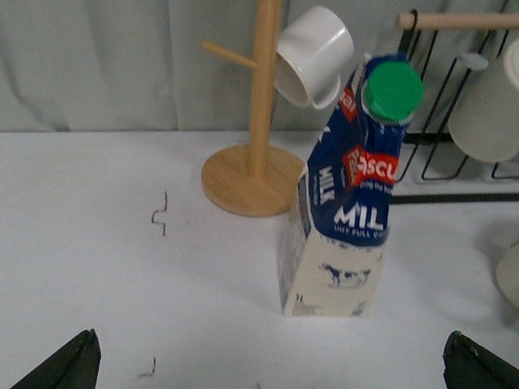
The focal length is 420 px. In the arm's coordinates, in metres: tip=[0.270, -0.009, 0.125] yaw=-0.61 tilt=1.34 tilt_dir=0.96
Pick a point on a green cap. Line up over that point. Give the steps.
Green cap: at (395, 89)
Going straight down, the gripper lands: below the image
Error right in the image ≈ 0.081 m
Error up in the image ≈ 0.157 m
Image right, in the arm's axes = (cos(yaw), sin(yaw)) = (cos(-0.61), sin(-0.61)) = (0.820, -0.573)
Image up, in the arm's axes = (-sin(yaw), cos(yaw)) = (0.573, 0.820)
Move = error right × image right + error up × image up = 0.081 × (0.820, -0.573) + 0.157 × (0.573, 0.820) = (0.156, 0.082) m
New position = tip + move = (0.270, -0.009) + (0.156, 0.082) = (0.426, 0.073) m
Length of the move = √(0.156² + 0.082²) = 0.176 m
Lined up before the move (within 0.02 m)? 0.176 ≥ 0.02, so no
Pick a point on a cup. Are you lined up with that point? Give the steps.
Cup: at (315, 45)
Going straight down, the gripper lands: below the image
Error right in the image ≈ 0.074 m
Error up in the image ≈ 0.341 m
Image right, in the arm's axes = (cos(yaw), sin(yaw)) = (cos(-0.61), sin(-0.61)) = (0.820, -0.573)
Image up, in the arm's axes = (-sin(yaw), cos(yaw)) = (0.573, 0.820)
Move = error right × image right + error up × image up = 0.074 × (0.820, -0.573) + 0.341 × (0.573, 0.820) = (0.256, 0.237) m
New position = tip + move = (0.270, -0.009) + (0.256, 0.237) = (0.526, 0.228) m
Length of the move = √(0.256² + 0.237²) = 0.349 m
Lined up (within 0.02 m)? 0.349 ≥ 0.02, so no
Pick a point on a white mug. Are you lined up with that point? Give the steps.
White mug: at (512, 102)
Going straight down, the gripper lands: below the image
Error right in the image ≈ 0.241 m
Error up in the image ≈ 0.287 m
Image right, in the arm's axes = (cos(yaw), sin(yaw)) = (cos(-0.61), sin(-0.61)) = (0.820, -0.573)
Image up, in the arm's axes = (-sin(yaw), cos(yaw)) = (0.573, 0.820)
Move = error right × image right + error up × image up = 0.241 × (0.820, -0.573) + 0.287 × (0.573, 0.820) = (0.362, 0.097) m
New position = tip + move = (0.270, -0.009) + (0.362, 0.097) = (0.632, 0.088) m
Length of the move = √(0.362² + 0.097²) = 0.375 m
Lined up (within 0.02 m)? 0.375 ≥ 0.02, so no
